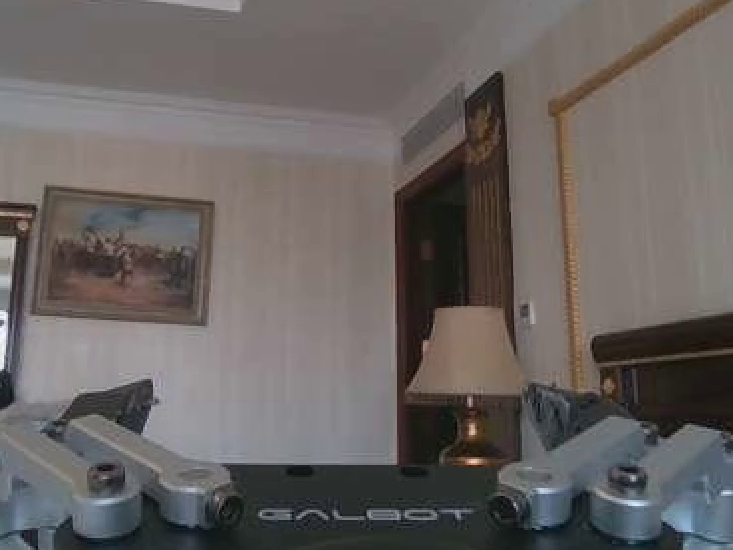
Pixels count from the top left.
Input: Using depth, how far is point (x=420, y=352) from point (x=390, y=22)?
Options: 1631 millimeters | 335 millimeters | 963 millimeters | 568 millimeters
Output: 1631 millimeters
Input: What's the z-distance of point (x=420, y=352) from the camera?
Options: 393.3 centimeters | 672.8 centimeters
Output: 393.3 centimeters
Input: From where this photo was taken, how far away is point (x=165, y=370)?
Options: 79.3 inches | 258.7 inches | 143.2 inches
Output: 143.2 inches
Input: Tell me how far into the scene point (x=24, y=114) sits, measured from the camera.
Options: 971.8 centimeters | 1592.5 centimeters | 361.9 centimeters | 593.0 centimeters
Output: 361.9 centimeters
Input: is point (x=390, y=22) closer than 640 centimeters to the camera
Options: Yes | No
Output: Yes
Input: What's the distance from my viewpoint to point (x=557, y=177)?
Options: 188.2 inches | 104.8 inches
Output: 104.8 inches
